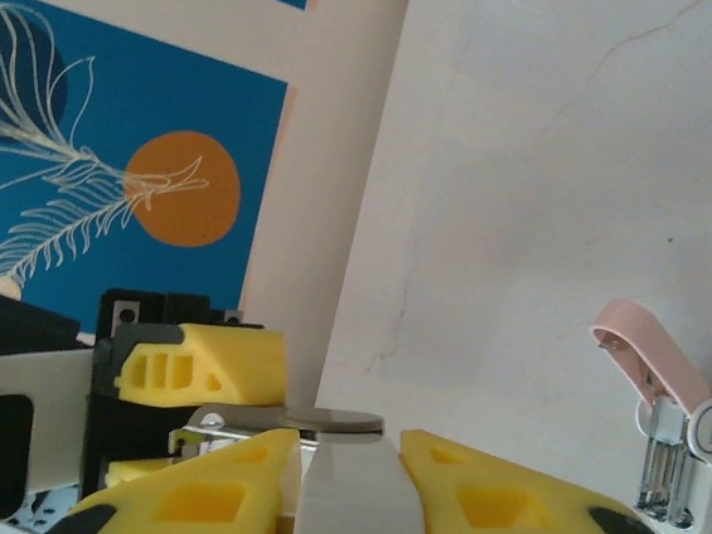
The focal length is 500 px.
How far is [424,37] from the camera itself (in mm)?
631

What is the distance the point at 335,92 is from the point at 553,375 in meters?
0.588

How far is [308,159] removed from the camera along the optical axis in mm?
758

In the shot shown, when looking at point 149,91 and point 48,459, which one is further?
point 149,91

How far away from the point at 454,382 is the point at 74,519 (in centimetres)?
37.4

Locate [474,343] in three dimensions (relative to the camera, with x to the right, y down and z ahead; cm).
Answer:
(9.4, 6.1, 39.5)

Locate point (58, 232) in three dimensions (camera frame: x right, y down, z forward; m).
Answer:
(-0.398, -0.046, 0.648)

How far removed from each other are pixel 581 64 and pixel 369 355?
0.363 metres

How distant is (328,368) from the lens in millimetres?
698

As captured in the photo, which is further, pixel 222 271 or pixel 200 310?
pixel 222 271

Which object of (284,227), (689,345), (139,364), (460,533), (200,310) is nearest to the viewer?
(460,533)

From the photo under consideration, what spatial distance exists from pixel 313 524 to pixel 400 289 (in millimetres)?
485

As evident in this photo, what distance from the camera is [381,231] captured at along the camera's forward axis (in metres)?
0.624

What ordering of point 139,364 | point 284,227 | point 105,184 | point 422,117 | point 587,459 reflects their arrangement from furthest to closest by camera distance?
point 284,227 → point 105,184 → point 422,117 → point 587,459 → point 139,364

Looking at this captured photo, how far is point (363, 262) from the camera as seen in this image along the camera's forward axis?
0.658m

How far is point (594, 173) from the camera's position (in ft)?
1.042

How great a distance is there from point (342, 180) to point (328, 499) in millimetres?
737

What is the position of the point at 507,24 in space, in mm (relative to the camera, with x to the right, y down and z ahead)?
(137, -220, 453)

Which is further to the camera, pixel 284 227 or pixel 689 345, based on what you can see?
pixel 284 227

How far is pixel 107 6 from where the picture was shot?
0.649 metres

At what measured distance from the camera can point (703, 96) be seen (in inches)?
10.25

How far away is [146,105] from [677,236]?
0.650 meters

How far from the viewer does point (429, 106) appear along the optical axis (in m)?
0.571
